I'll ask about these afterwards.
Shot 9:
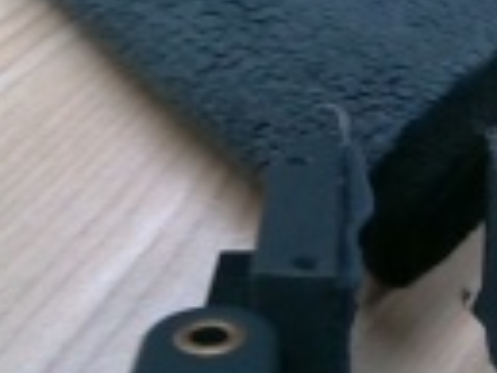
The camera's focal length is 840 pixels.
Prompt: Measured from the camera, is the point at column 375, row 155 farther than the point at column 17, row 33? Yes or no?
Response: no

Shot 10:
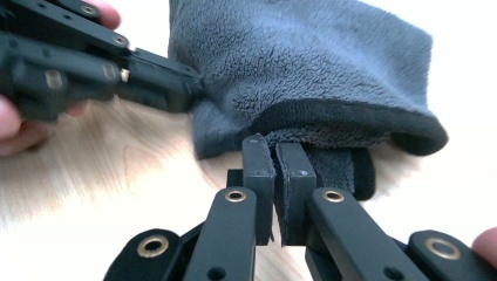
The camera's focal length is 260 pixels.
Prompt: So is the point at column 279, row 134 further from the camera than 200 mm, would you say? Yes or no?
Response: no

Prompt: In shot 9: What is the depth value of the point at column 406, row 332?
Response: Relative to the camera, the point at column 406, row 332 sits at a depth of 120 mm.

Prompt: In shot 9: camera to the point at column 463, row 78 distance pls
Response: The point at column 463, row 78 sits 127 mm from the camera.

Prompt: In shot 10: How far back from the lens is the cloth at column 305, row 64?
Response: The camera sees the cloth at column 305, row 64 at a depth of 110 mm.

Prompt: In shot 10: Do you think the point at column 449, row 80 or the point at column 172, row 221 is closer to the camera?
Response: The nearer to the camera, of the point at column 449, row 80 and the point at column 172, row 221, is the point at column 172, row 221.

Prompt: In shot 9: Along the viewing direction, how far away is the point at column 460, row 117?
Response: The z-distance from the camera to the point at column 460, row 117 is 120 mm.

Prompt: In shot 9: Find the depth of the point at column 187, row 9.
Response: The scene depth at the point at column 187, row 9 is 148 mm.

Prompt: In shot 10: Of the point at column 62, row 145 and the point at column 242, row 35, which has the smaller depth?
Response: Between the point at column 242, row 35 and the point at column 62, row 145, the nearer to the camera turns out to be the point at column 242, row 35.

